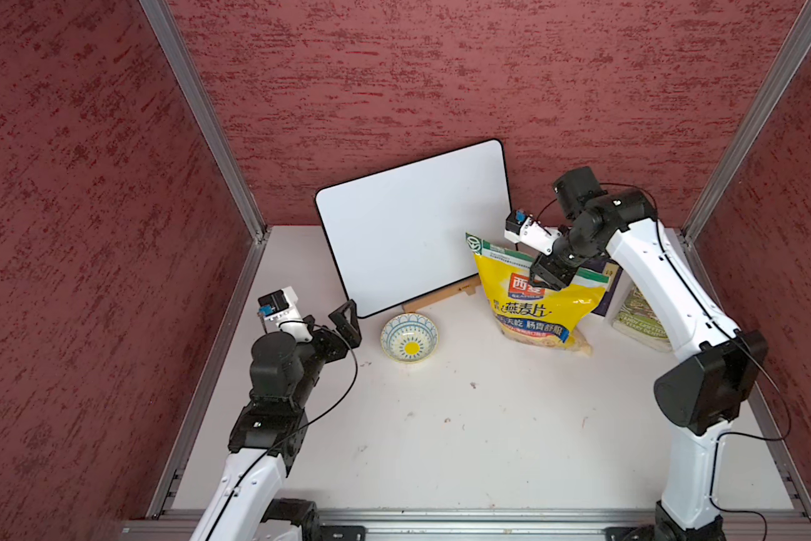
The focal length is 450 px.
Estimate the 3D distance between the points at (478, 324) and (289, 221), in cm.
61.2
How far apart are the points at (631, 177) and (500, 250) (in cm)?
49.9
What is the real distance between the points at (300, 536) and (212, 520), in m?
0.204
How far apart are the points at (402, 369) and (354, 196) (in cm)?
37.5
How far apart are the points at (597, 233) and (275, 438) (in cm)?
49.9
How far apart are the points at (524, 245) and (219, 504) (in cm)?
55.4
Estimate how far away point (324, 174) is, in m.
1.129
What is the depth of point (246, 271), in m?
1.200
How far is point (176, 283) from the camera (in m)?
0.910
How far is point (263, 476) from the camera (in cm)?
52.6
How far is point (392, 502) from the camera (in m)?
0.803
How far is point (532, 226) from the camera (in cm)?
76.0
